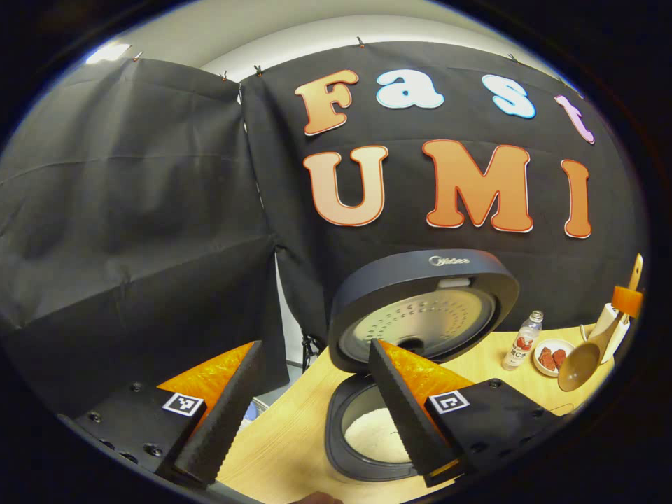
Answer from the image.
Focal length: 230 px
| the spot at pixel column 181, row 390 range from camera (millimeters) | 64 |
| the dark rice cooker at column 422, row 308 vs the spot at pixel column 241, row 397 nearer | spot at pixel column 241, row 397 |
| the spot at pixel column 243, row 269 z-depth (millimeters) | 808 |
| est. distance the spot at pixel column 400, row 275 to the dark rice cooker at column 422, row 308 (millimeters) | 85 |
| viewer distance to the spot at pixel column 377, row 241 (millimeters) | 799 |
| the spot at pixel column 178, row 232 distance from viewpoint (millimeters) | 559 |
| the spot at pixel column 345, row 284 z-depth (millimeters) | 220 |
